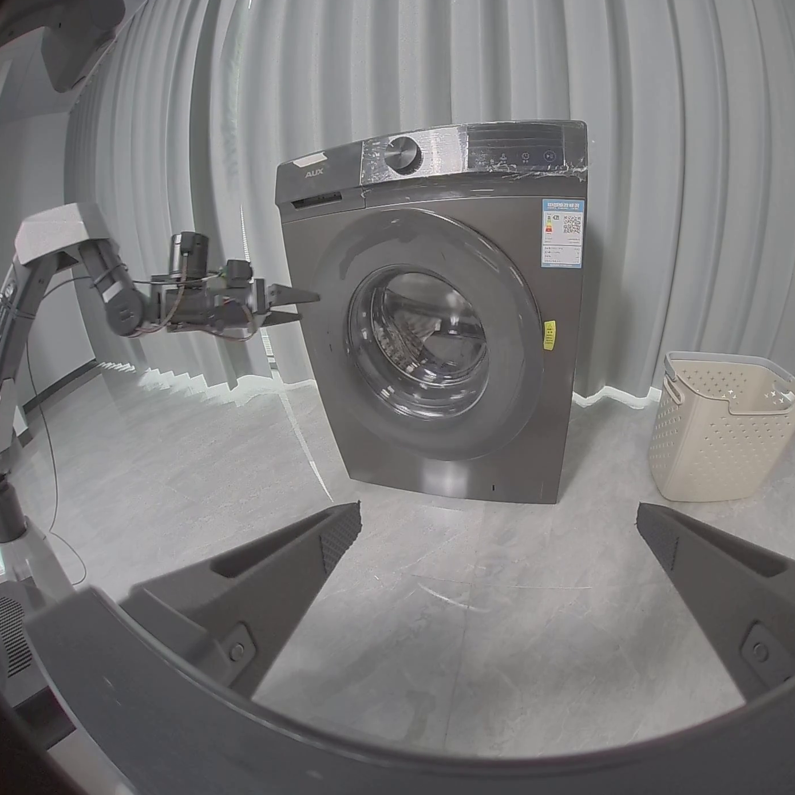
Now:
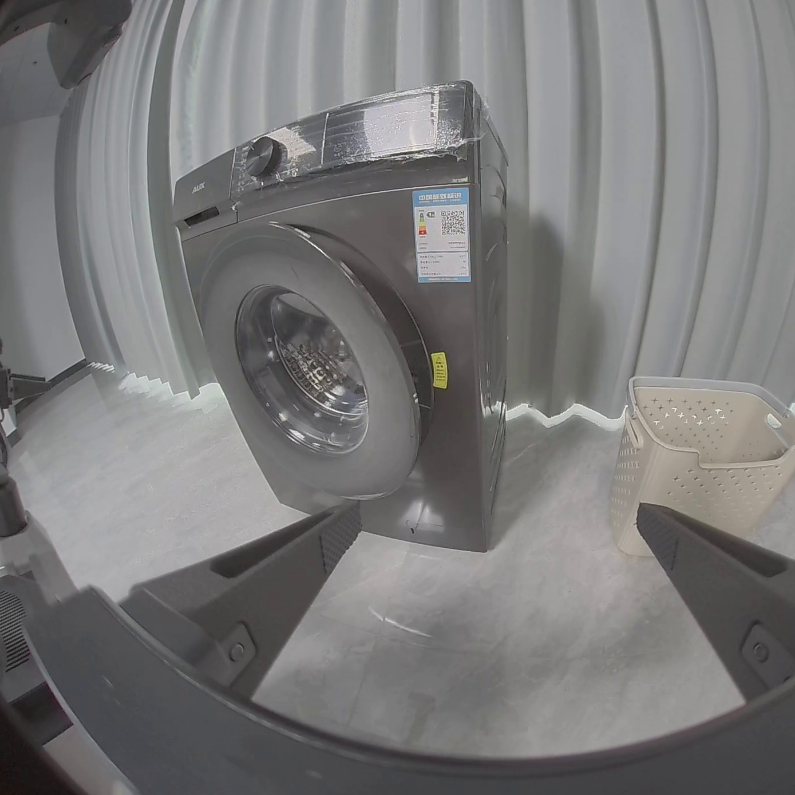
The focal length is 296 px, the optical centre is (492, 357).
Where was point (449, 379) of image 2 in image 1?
[555, 342]
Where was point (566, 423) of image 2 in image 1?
[599, 403]
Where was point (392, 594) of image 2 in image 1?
[478, 548]
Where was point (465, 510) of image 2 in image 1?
[547, 465]
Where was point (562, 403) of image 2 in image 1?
[596, 385]
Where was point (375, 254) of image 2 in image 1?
[507, 244]
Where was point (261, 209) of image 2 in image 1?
[394, 199]
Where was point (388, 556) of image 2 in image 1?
[468, 515]
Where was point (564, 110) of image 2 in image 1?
[604, 129]
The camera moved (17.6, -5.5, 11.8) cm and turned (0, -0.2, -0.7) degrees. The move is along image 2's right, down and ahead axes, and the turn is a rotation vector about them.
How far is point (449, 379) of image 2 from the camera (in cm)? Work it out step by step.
Same point in image 1: (555, 342)
Lens distortion: small
Without the rotation = (555, 342) rotated by (0, 0.2, 0.7) degrees = (556, 343)
Disparity in x = 556 - 449 = 107 px
Pixels from centre = 556 - 492 = 64 px
Depth = (focal length * move right - pixels from centre * move ahead) / disparity = (296 * 17.6 - 64 * 11.8) / 107 = (5209.6 - 755.2) / 107 = 4454.4 / 107 = 41.6 cm
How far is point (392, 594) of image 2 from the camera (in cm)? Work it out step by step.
Same point in image 1: (478, 548)
Lens distortion: too large to triangulate
Depth ≈ 50.6 cm
